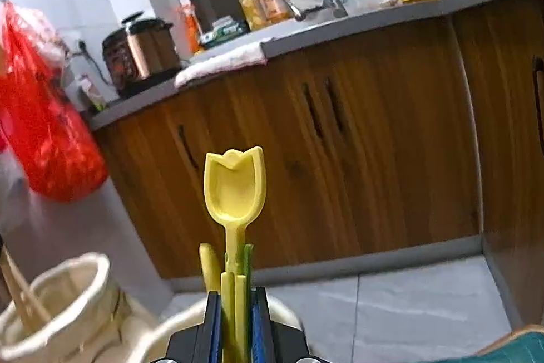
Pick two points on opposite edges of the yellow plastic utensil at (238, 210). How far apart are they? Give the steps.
Actual size ≈ 1.9 cm
Opposite edges: (210, 213), (261, 208)
Size in pixels = √((261 − 210)² + (213 − 208)²) = 51 px
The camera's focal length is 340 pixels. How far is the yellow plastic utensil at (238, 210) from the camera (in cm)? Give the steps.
Distance = focal length × actual size ÷ size in pixels = 340 × 1.9 ÷ 51 = 12.7 cm
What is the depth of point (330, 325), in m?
0.965
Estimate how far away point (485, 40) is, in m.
0.475
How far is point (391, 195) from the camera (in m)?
0.922
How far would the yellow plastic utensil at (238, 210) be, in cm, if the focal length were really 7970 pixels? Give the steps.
Distance = focal length × actual size ÷ size in pixels = 7970 × 1.9 ÷ 51 = 296.9 cm
